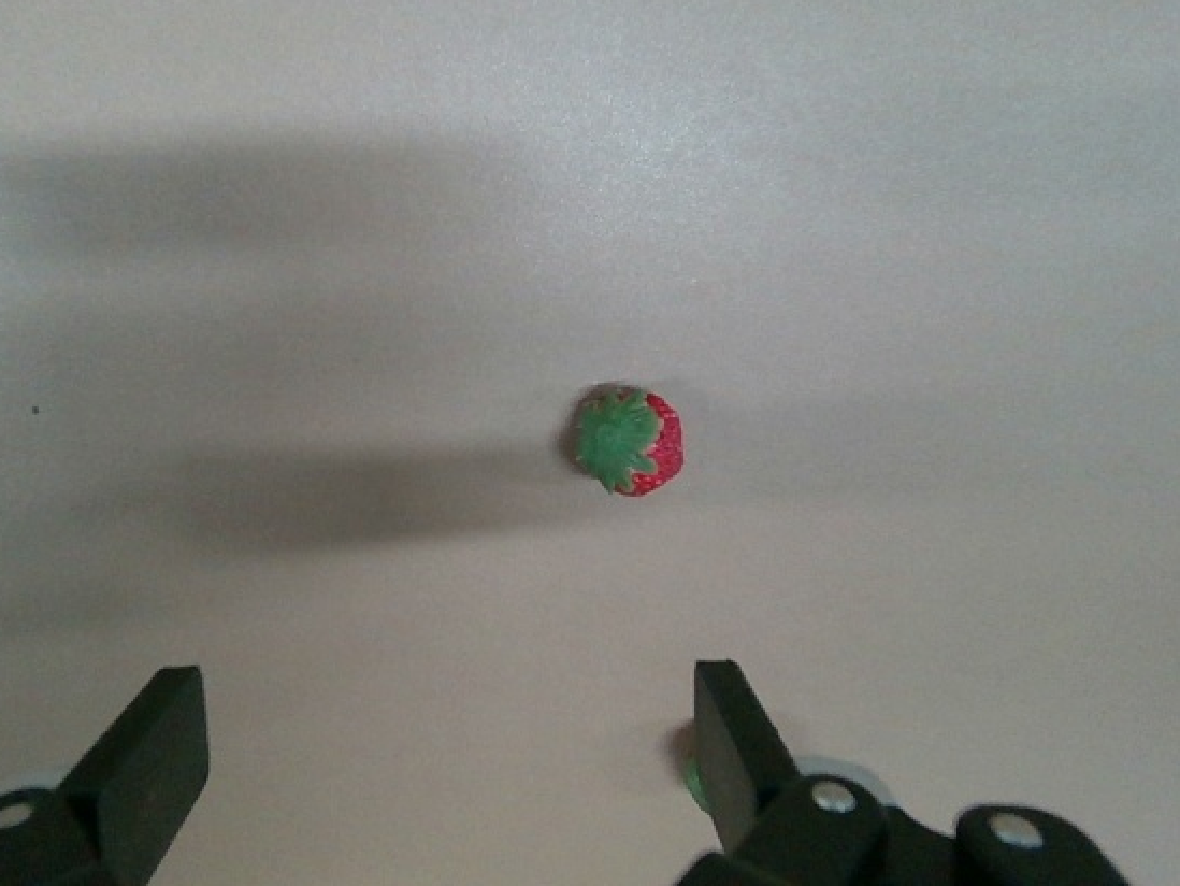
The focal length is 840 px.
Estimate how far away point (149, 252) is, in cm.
24.1
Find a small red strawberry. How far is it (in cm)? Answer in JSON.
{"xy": [626, 424], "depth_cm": 24.1}
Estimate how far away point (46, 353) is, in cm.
24.6
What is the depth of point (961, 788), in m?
0.308
